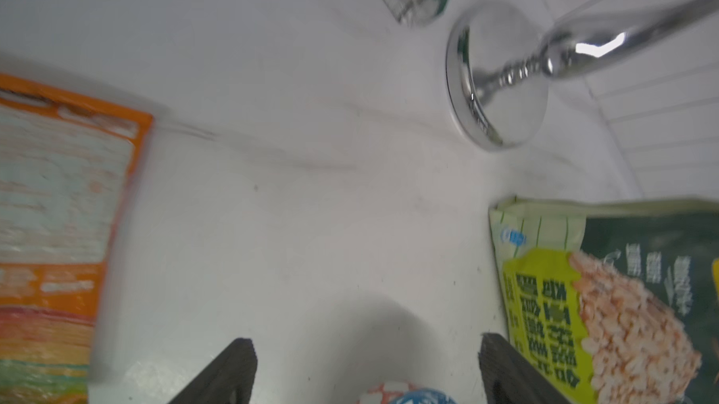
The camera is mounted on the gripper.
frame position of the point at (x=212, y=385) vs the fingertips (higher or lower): lower
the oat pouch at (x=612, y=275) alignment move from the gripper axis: right by 22.2 cm / down by 7.2 cm
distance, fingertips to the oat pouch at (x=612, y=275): 25.9 cm
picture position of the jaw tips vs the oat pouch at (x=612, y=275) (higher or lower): lower
